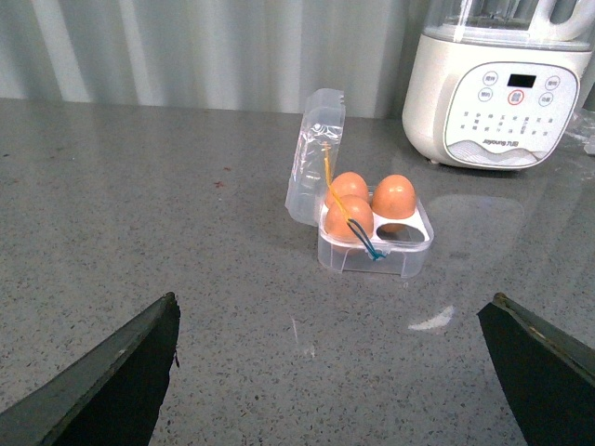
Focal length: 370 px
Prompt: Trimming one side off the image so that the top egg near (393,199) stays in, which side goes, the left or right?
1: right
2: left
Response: 2

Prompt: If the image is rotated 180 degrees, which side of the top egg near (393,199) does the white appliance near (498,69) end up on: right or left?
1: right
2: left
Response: 2

